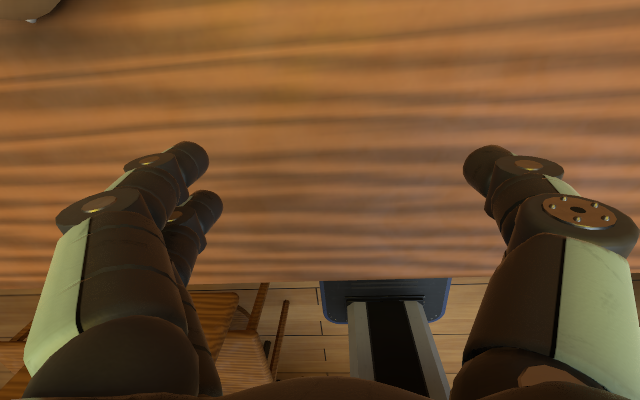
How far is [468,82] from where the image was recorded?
0.579 ft

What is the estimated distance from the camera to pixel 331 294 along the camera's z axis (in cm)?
104.8

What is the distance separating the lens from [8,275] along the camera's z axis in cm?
29.0

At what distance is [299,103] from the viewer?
18.8 centimetres

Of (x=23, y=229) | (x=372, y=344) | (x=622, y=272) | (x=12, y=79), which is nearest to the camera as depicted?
(x=622, y=272)

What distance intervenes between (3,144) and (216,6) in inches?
8.23

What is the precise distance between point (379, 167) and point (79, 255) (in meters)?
0.181

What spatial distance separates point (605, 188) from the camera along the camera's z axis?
8.16 inches

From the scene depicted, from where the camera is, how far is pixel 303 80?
0.594 feet

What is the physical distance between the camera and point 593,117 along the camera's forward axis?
0.600 ft

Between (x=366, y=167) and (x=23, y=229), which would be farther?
(x=23, y=229)

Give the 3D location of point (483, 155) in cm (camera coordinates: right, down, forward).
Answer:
(8.1, -2.2, 13.5)

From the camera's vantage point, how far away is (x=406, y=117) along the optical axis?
18.9cm

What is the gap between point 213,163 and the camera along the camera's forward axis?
0.702 feet

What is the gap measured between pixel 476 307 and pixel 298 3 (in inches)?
64.72

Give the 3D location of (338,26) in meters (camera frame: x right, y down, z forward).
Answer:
(0.011, -0.106, 0.165)

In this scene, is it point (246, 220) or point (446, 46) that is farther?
point (246, 220)

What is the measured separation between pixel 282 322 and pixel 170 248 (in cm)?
135.7

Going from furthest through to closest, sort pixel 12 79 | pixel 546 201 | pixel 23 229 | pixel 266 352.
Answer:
1. pixel 266 352
2. pixel 23 229
3. pixel 12 79
4. pixel 546 201

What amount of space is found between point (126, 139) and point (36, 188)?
0.349 feet

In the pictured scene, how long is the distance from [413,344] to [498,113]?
0.880 metres

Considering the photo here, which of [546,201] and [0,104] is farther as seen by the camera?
[0,104]

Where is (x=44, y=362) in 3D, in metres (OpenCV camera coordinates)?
(-0.046, 0.027, 0.045)
